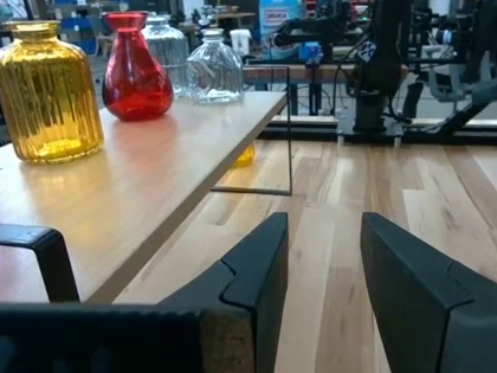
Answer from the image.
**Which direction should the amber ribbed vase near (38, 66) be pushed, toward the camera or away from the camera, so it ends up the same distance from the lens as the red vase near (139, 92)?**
away from the camera

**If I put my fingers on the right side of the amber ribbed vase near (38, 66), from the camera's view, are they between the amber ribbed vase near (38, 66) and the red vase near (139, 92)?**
yes

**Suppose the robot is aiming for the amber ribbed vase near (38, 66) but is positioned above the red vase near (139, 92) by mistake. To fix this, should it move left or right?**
left

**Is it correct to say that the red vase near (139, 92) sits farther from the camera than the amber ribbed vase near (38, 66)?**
yes

